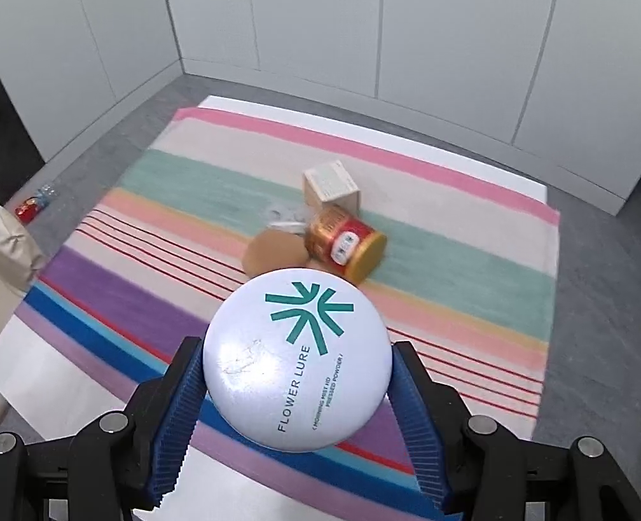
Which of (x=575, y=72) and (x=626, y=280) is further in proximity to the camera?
(x=626, y=280)

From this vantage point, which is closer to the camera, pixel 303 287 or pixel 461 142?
pixel 303 287

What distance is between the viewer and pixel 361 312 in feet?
0.368

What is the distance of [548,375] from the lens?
774mm

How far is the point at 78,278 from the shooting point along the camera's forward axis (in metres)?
0.392

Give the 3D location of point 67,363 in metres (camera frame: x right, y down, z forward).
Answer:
(-0.259, 0.110, 0.334)

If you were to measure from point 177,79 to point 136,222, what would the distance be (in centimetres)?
133.3

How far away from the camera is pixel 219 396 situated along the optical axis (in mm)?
100

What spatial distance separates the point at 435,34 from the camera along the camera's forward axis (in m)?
0.932

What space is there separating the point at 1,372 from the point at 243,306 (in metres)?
0.411

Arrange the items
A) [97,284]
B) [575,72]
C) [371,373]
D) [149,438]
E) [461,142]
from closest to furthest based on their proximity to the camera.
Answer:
[149,438]
[371,373]
[97,284]
[575,72]
[461,142]

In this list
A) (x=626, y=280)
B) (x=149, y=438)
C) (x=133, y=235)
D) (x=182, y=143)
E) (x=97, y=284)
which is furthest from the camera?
(x=626, y=280)

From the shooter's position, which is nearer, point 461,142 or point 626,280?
point 626,280

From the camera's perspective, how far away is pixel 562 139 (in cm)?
96.4

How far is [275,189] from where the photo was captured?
46.5 centimetres

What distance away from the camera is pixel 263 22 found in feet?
3.790

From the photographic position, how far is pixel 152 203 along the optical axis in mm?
456

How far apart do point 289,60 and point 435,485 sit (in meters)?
1.395

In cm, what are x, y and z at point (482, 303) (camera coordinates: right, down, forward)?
(16.5, 4.4, 37.4)

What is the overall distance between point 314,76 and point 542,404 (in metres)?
1.206

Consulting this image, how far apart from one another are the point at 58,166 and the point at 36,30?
1.683 ft

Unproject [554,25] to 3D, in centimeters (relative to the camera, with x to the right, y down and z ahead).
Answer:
(60.7, -58.1, 72.7)

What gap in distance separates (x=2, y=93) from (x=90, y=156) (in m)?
0.436
